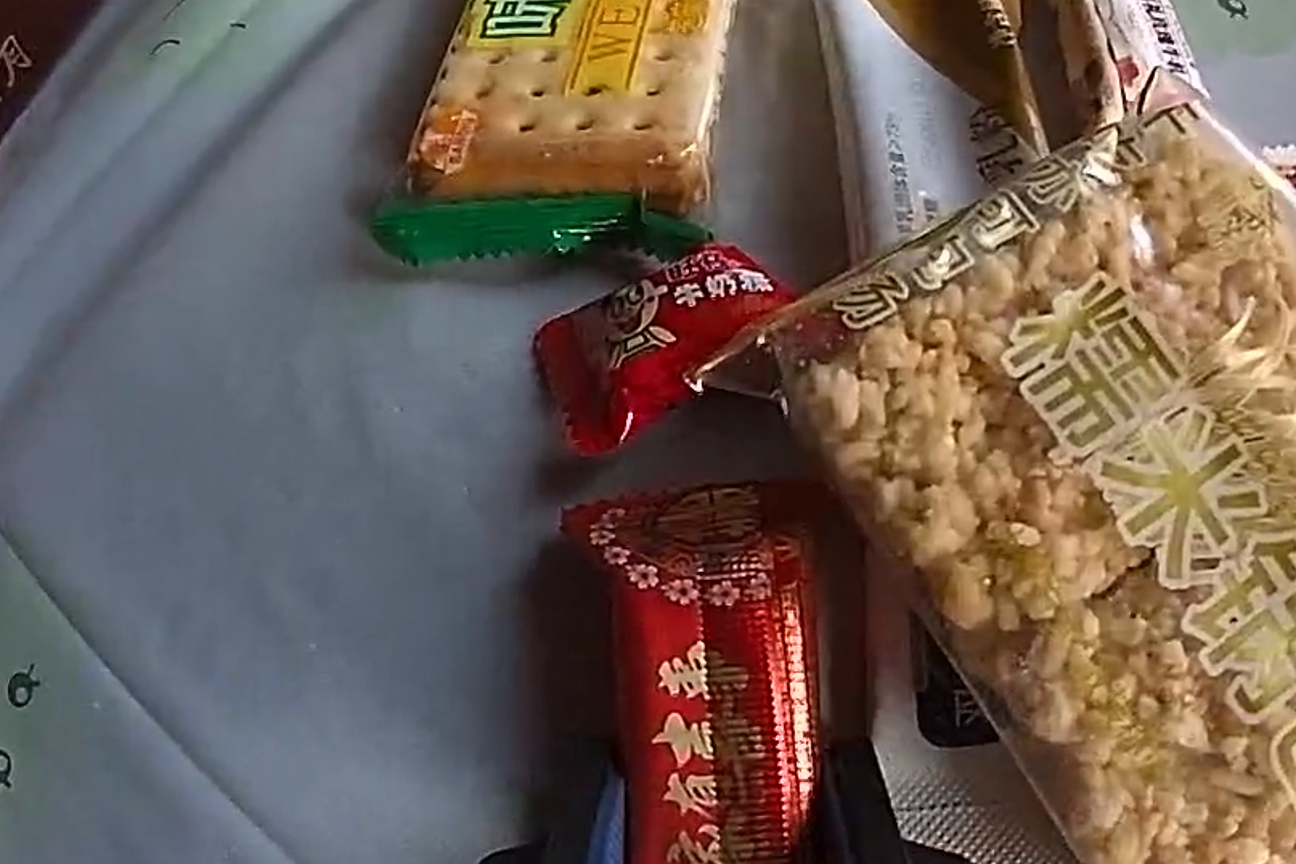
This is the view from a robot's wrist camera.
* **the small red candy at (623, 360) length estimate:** 37 millimetres
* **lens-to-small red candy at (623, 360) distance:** 136 millimetres
